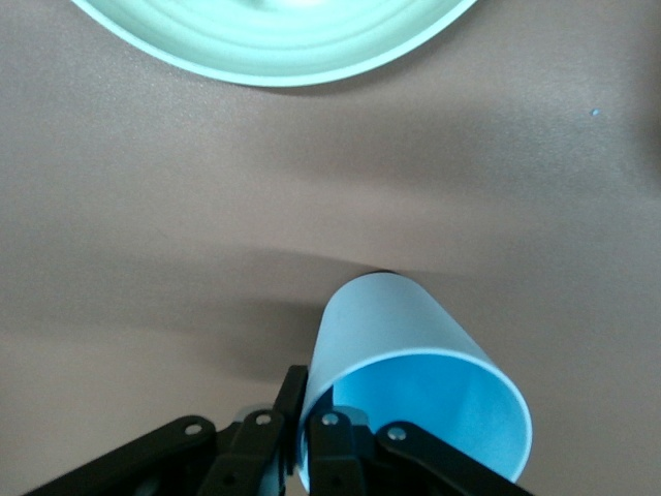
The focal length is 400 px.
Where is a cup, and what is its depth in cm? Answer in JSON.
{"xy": [458, 398], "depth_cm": 16.9}
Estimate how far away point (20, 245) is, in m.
0.190
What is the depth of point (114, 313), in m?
0.203
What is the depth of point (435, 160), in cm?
17.7
